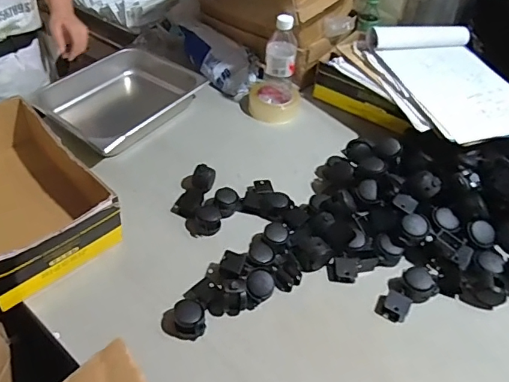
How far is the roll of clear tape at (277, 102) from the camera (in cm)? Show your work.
Endpoints: (247, 102), (300, 102)
Physical size ≈ 11.9 cm
Size in the image = 300 − 247 = 53 px
Focal length ≈ 460 px
Distance = focal length × physical size ÷ size in the image = 460 × 11.9 ÷ 53 = 103.3 cm
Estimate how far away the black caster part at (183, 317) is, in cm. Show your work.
Endpoints: (161, 319), (205, 319)
Physical size ≈ 6.1 cm
Size in the image = 205 − 161 = 44 px
Distance = focal length × physical size ÷ size in the image = 460 × 6.1 ÷ 44 = 63.8 cm
